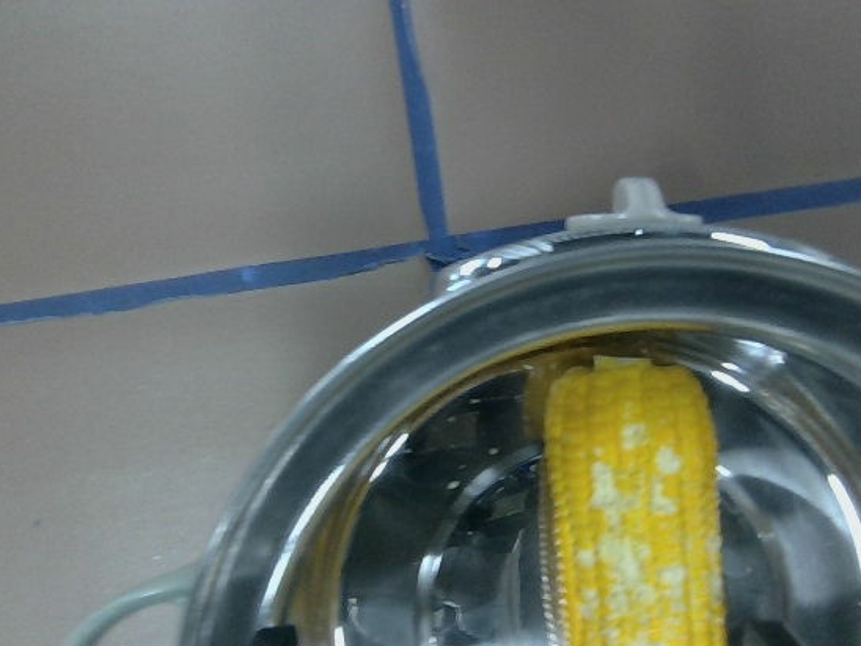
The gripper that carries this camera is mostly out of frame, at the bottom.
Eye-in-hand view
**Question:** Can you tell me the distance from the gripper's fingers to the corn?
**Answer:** approx. 0.066 metres

